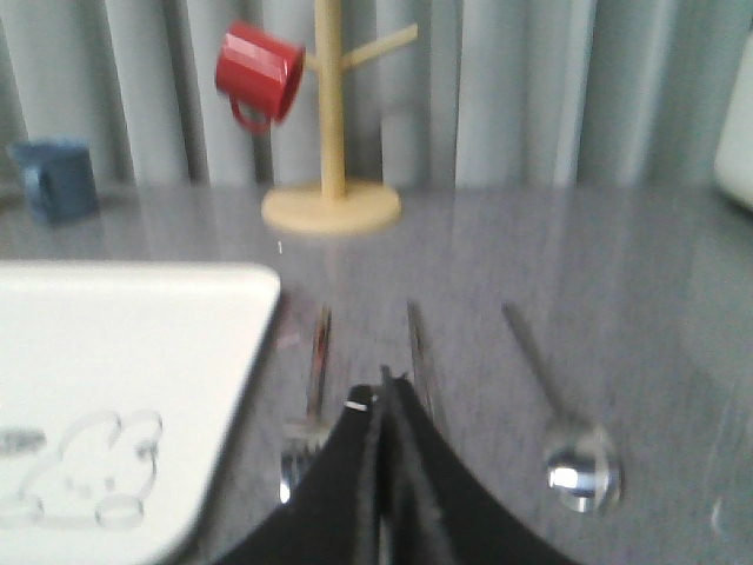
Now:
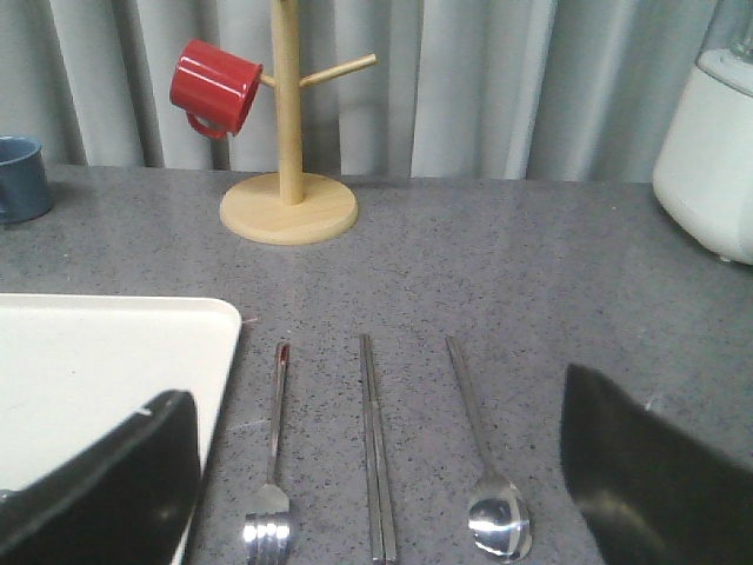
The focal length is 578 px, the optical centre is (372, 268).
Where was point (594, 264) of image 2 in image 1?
[661, 247]
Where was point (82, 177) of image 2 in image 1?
[129, 188]
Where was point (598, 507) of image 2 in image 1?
on the gripper
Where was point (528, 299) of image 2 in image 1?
[591, 276]
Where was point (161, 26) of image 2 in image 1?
[210, 39]
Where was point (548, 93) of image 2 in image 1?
[595, 95]
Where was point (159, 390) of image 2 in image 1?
[192, 347]
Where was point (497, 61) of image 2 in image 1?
[540, 63]
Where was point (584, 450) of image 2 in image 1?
on the gripper
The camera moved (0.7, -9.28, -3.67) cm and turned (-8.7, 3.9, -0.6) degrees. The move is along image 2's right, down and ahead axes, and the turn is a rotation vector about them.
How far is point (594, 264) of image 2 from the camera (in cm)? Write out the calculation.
Same point in image 1: (661, 247)
Lens distortion: small
Corrected for the turn = (661, 247) rotated by (8.7, -3.9, 0.6) degrees = (618, 163)
Parallax in y = 163 - 264 = -101 px
Pixels from centre = 163 - 268 = -105 px
Depth = (focal length × move down - pixels from centre × move ahead) / parallax = (578 × (-9.28) - (-105) × (-3.67)) / (-101) = (-5363.84 - 385.35) / (-101) = -5749.19 / (-101) = 56.9 cm
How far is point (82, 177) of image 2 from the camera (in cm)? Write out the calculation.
Same point in image 1: (129, 188)
Lens distortion: small
Corrected for the turn = (129, 188) rotated by (8.7, -3.9, 0.6) degrees = (73, 89)
Parallax in y = 89 - 177 = -88 px
Pixels from centre = 89 - 268 = -179 px
Depth = (focal length × move down - pixels from centre × move ahead) / parallax = (578 × (-9.28) - (-179) × (-3.67)) / (-88) = (-5363.84 - 656.93) / (-88) = -6020.77 / (-88) = 68.4 cm
